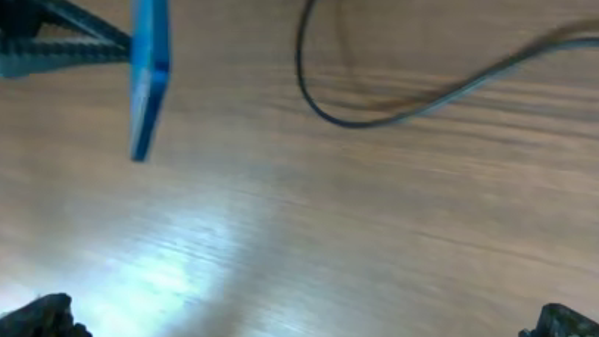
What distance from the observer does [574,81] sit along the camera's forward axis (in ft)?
0.855

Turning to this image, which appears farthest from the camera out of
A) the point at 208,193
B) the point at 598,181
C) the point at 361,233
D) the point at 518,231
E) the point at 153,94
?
the point at 208,193

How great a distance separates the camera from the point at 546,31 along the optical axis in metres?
0.265

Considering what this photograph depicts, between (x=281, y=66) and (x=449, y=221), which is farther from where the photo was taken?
(x=281, y=66)

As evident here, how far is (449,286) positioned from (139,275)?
0.317 m

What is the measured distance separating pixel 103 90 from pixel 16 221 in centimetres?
25.4

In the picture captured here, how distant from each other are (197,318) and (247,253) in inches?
3.74

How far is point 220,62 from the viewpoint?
0.403 metres

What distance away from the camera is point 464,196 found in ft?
0.991

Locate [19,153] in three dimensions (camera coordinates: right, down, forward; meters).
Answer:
(-0.350, -0.019, 0.601)

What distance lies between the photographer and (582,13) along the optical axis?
25.5 centimetres

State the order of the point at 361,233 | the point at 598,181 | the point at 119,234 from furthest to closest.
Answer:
the point at 119,234 > the point at 361,233 > the point at 598,181

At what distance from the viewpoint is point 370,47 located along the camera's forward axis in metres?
0.326

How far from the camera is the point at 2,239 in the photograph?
649 millimetres

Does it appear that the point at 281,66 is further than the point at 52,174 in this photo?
No

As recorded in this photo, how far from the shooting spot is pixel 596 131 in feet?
0.845

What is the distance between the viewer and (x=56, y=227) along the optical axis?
1.868 feet

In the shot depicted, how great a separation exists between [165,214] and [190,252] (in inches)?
1.80

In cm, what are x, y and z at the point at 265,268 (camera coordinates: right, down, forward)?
(-2.8, 8.2, 39.9)

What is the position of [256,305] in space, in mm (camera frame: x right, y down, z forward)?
(-36, 115, 408)

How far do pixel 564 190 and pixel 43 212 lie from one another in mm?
559

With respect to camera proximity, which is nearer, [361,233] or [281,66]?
[361,233]

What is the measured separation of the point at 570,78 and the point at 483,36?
0.055m
